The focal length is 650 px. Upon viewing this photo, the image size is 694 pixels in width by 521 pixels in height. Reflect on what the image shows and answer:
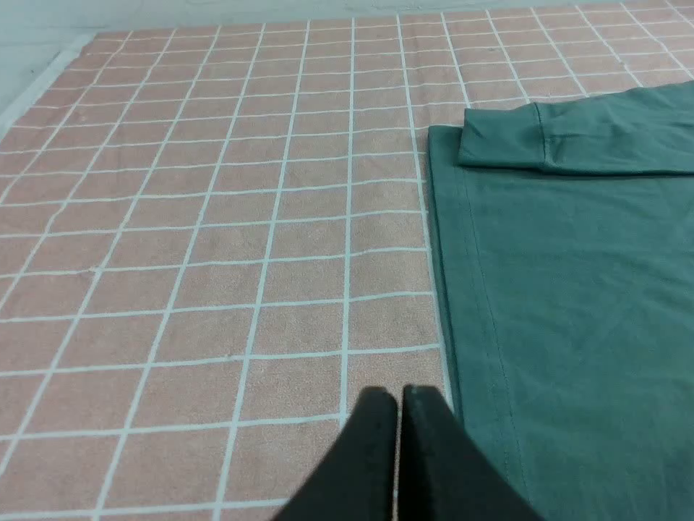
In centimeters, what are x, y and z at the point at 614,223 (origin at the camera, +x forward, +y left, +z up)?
(37.8, -15.8, 2.2)

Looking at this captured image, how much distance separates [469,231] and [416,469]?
0.995ft

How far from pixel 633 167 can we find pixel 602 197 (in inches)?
1.55

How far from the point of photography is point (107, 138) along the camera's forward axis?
529 millimetres

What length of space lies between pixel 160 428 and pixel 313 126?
11.58 inches

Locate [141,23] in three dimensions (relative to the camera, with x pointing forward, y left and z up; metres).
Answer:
(0.755, 0.230, 0.266)

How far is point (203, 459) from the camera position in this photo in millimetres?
275

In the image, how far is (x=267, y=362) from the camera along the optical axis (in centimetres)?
31.7

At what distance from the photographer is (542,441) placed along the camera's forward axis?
0.868 feet

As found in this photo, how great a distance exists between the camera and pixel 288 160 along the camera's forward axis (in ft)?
1.57

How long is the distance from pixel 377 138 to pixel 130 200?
181 mm

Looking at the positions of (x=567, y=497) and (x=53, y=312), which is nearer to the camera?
(x=567, y=497)

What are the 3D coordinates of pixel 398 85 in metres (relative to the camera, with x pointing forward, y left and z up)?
(0.569, -0.045, 0.152)

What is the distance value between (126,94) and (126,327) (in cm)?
32.3

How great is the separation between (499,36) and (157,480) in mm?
542

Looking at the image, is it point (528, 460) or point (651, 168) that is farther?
point (651, 168)

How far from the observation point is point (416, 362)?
12.08 inches

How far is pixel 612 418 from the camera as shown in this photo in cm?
27.0

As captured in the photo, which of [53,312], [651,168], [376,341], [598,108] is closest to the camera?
[376,341]

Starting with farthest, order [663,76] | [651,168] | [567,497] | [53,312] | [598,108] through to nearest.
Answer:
[663,76], [598,108], [651,168], [53,312], [567,497]

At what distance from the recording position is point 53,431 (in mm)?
295

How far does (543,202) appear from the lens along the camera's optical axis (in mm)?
403

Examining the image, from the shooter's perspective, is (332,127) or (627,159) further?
(332,127)
